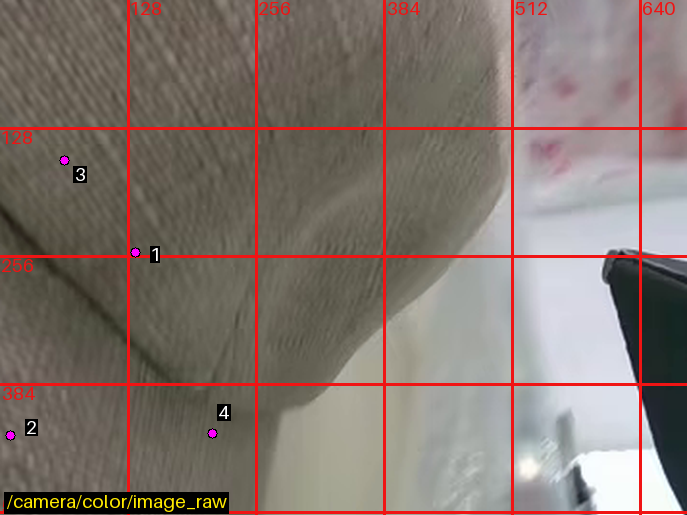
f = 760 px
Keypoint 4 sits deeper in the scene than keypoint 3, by 0.028 m.
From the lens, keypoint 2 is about 0.071 m away.
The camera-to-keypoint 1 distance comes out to 0.072 m.
